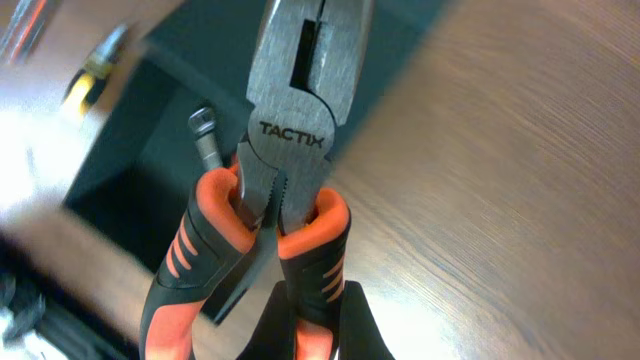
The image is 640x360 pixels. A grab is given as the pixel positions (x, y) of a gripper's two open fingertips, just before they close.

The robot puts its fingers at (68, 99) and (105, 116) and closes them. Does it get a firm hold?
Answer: Yes

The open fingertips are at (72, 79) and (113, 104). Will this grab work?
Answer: Yes

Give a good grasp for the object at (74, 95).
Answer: [[70, 77], [120, 87]]

